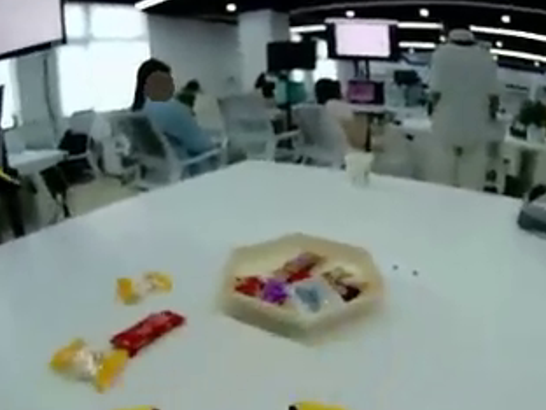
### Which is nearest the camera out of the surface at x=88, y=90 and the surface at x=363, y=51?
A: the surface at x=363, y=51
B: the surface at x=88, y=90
A

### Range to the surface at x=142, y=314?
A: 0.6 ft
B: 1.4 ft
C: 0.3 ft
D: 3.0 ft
B

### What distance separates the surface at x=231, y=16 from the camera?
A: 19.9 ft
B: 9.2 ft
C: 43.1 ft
A

